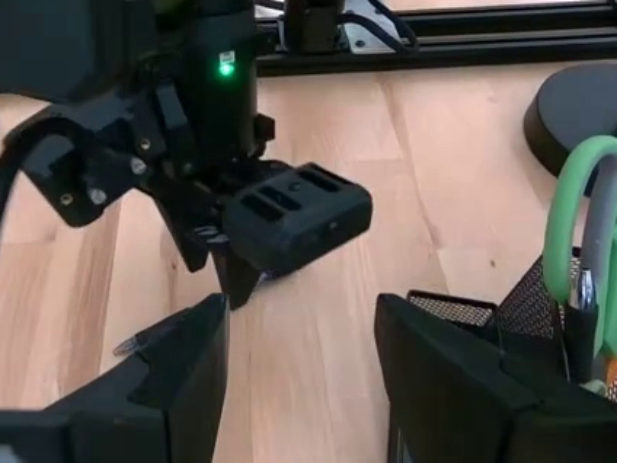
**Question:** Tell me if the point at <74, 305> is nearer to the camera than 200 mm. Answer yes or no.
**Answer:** no

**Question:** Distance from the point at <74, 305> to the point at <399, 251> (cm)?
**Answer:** Around 23.2 cm.

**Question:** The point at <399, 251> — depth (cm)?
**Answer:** That's 35.1 cm.

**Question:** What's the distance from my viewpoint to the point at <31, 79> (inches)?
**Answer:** 4.4 in from the camera.

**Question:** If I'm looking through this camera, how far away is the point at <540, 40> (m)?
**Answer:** Roughly 0.485 m from the viewpoint.

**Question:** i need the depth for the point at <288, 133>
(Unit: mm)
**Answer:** 414 mm, roughly.

